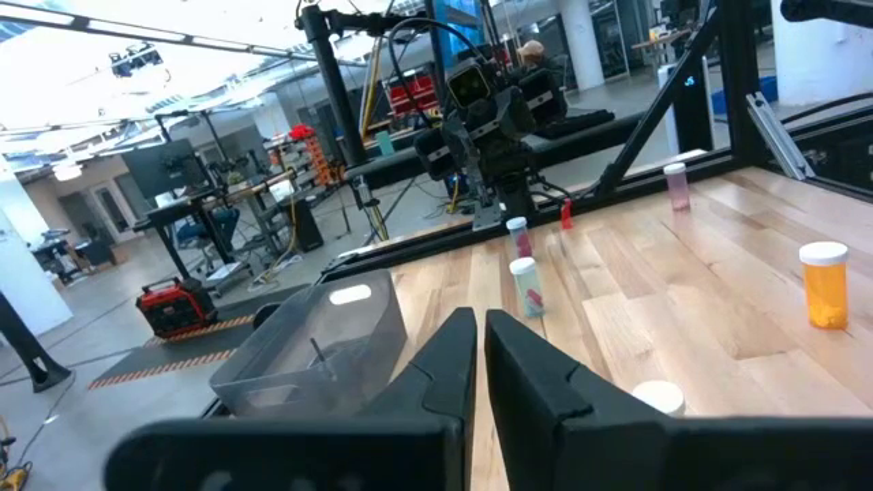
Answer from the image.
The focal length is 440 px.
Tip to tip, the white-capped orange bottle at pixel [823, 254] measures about six centimetres.
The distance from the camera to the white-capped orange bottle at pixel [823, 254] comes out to twenty-eight centimetres.
